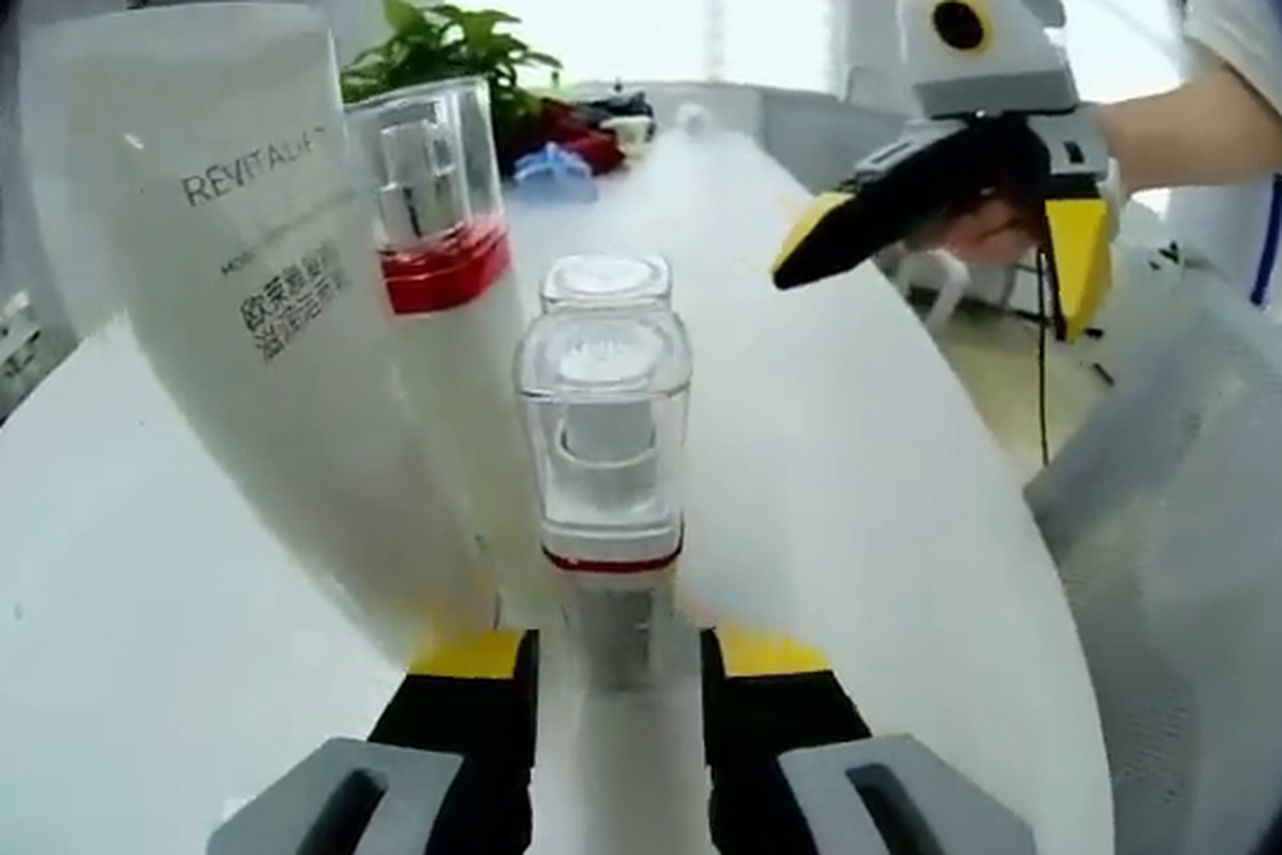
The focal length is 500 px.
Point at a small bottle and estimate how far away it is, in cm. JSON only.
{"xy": [599, 374], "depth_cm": 7.4}
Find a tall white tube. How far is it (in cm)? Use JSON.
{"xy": [282, 217], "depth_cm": 5.3}
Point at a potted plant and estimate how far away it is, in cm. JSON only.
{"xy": [440, 41], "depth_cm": 60.9}
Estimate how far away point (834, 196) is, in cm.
15.9
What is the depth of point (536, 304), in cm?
37.2
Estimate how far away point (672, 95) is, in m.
1.71
